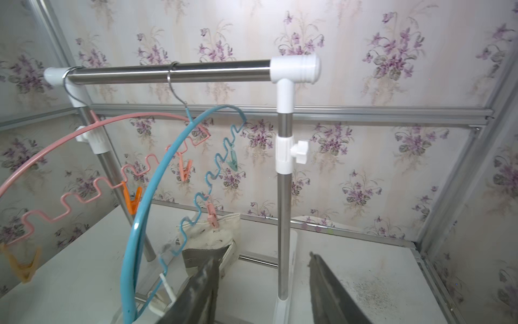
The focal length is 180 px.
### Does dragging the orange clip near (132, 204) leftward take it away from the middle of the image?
Yes.

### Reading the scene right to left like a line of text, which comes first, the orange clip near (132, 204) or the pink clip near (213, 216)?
The pink clip.

